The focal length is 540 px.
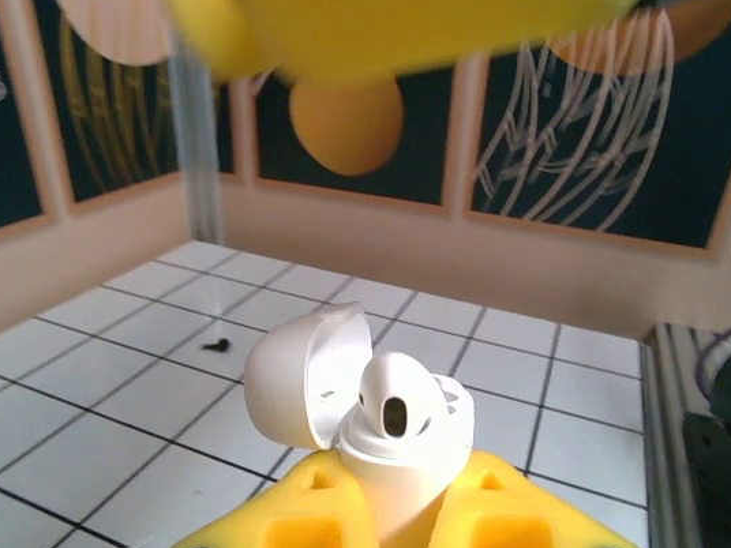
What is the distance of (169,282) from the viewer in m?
0.77

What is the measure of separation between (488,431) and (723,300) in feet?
1.33

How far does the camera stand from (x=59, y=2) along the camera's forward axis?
648mm

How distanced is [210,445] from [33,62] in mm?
487

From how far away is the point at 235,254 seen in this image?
0.87 m

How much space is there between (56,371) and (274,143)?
1.493 ft

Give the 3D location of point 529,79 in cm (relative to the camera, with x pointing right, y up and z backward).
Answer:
(20.7, 24.4, -67.9)

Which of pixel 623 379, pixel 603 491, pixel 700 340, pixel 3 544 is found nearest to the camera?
pixel 3 544

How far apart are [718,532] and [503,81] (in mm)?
544

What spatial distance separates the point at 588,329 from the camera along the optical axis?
0.76 meters

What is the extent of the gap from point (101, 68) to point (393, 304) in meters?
0.49

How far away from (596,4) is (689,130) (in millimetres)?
694

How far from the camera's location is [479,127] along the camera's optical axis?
0.72 metres

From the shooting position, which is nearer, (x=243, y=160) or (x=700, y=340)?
(x=700, y=340)

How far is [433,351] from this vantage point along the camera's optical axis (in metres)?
0.63

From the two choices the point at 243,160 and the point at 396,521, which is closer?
the point at 396,521

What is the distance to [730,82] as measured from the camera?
59.5cm

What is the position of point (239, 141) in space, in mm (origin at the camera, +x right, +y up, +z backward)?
(-201, 212, -876)

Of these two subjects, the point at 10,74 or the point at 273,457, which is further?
the point at 10,74

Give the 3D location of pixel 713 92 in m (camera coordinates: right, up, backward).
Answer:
(0.397, 0.208, -0.604)

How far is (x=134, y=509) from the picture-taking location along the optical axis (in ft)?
1.36

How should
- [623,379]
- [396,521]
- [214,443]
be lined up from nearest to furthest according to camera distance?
[396,521]
[214,443]
[623,379]

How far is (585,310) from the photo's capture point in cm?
75.4
